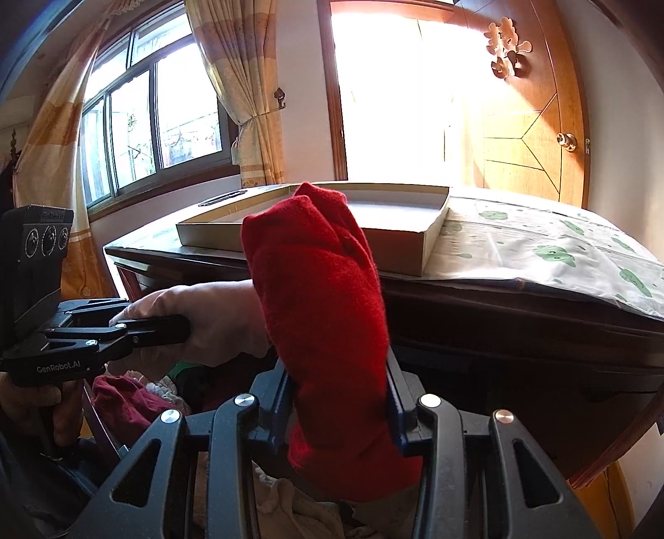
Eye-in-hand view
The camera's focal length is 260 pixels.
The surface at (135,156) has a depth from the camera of 1253 mm.
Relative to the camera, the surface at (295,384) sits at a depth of 92 mm.
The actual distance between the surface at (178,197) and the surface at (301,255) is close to 1607 mm.
